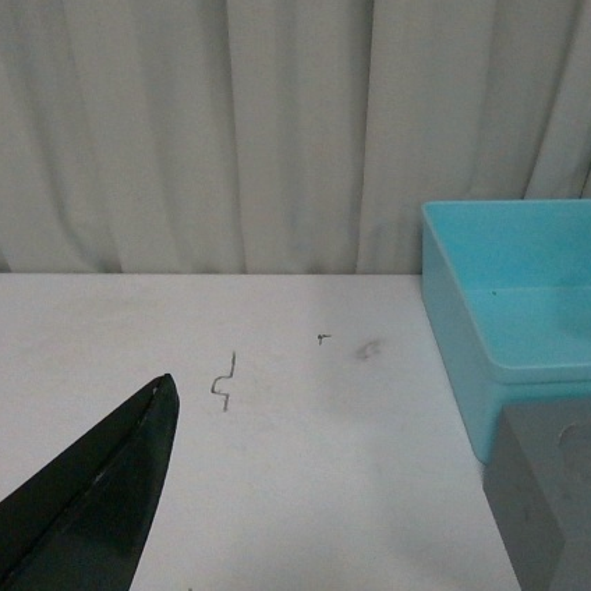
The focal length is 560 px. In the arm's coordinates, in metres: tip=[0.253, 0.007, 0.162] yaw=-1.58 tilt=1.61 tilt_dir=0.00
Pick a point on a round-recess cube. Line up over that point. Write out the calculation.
Round-recess cube: pixel (580, 502)
Where the gripper would land: below the picture
Gap right in the picture ≈ 0.119 m
Gap up in the picture ≈ 0.113 m
Picture right, in the arm's axes = (cos(yaw), sin(yaw)) = (cos(-1.58), sin(-1.58)) = (-0.009, -1.000)
Picture up, in the arm's axes = (-sin(yaw), cos(yaw)) = (1.000, -0.009)
Move = gap right × picture right + gap up × picture up = 0.119 × (-0.009, -1.000) + 0.113 × (1.000, -0.009) = (0.112, -0.120) m
Target = tip + move = (0.253, 0.007) + (0.112, -0.120) = (0.365, -0.113) m
Distance to move = √(0.112² + (-0.120)²) = 0.164 m
Lined up to begin with (within 0.02 m)? 0.164 ≥ 0.02, so no
